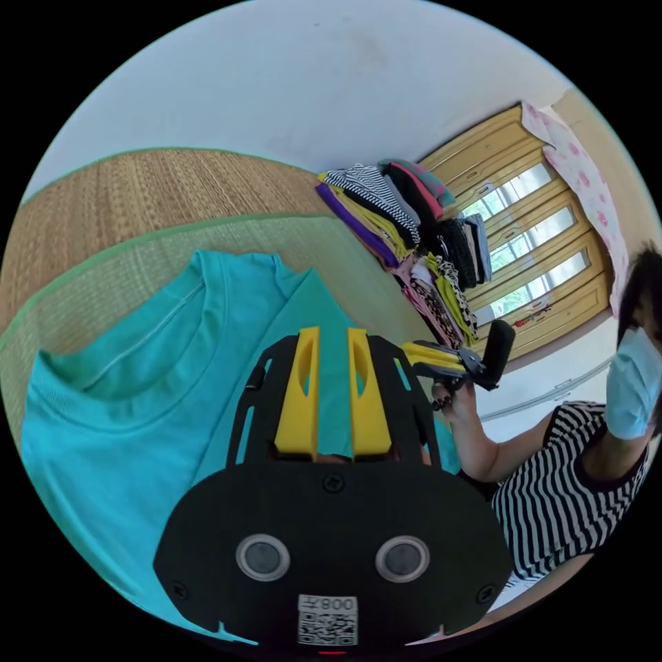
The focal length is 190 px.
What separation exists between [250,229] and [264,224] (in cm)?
5.5

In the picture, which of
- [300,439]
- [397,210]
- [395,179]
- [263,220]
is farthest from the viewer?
[395,179]

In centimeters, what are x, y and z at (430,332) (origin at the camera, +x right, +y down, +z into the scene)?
(53.6, -3.0, 98.8)

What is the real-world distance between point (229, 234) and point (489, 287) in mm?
2325

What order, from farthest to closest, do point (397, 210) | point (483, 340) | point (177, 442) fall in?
point (483, 340) → point (397, 210) → point (177, 442)

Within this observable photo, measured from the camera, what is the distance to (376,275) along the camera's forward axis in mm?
758

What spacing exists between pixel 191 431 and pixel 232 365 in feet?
0.357

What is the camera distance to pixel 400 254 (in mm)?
754

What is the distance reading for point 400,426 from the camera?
68mm

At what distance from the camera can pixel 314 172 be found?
0.800 m

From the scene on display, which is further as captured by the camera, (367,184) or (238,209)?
(367,184)

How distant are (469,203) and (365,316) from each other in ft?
6.057

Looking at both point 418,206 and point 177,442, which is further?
point 418,206

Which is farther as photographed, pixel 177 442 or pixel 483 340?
pixel 483 340

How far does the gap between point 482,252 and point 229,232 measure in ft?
5.518

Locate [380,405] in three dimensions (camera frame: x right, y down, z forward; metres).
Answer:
(0.020, 0.028, 0.076)

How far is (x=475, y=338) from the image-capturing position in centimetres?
91.4

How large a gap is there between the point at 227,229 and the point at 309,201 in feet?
1.474

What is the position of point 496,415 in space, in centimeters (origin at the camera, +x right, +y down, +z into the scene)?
(256.2, 121.2, 226.0)

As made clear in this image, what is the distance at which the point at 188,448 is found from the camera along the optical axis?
0.570 ft

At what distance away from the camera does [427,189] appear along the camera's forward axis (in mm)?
1107

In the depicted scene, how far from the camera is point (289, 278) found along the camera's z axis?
1.307 ft

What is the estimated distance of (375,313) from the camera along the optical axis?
62.6 centimetres
